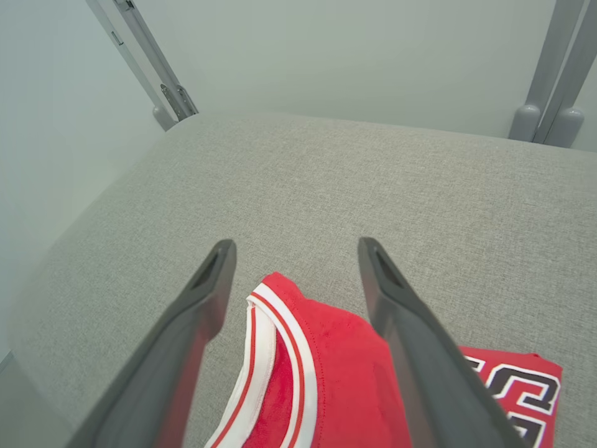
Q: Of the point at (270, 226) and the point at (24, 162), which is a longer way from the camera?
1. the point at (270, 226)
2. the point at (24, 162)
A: 2
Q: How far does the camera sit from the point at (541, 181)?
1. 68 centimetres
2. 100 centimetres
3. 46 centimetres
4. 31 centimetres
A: 4
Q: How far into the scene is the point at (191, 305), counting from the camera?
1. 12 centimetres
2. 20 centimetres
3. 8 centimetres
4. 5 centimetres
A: 3
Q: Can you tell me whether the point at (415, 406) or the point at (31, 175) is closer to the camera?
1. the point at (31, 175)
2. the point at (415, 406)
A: 2
